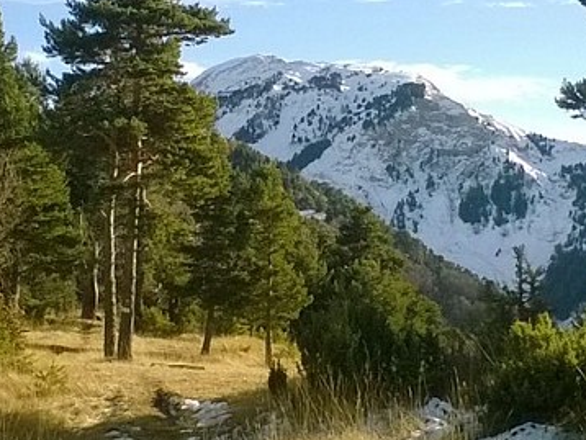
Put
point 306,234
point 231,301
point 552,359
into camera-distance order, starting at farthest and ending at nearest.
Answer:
point 306,234 > point 231,301 > point 552,359

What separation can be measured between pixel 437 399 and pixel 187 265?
19787 mm

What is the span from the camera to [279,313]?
28084mm

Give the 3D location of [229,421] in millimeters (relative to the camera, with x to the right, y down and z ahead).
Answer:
(-779, 2470, 11196)

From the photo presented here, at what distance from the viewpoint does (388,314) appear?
1113cm

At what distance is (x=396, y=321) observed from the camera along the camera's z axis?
11.0 meters

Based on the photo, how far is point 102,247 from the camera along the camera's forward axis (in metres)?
35.8

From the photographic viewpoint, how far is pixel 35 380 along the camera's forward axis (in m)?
14.0

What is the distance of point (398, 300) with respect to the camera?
12.5m

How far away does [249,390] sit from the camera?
14649mm

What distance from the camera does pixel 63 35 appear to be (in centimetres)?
2063

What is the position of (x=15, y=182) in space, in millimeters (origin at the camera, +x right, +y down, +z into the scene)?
(-7132, -974, 22847)

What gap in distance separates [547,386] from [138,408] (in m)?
7.15

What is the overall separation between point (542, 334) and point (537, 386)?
529 millimetres

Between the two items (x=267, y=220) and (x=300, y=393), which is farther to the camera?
(x=267, y=220)

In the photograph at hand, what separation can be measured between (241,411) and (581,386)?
5039 millimetres

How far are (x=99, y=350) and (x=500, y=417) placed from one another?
1796 centimetres

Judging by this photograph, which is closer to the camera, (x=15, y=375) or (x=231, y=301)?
(x=15, y=375)

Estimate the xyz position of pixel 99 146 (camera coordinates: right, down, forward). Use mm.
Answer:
(-4759, -1810, 21740)

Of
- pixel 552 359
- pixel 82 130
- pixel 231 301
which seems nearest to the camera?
pixel 552 359

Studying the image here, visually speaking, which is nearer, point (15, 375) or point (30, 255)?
point (15, 375)

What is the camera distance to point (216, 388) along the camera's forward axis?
1581 centimetres

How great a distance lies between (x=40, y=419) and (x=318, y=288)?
2258cm
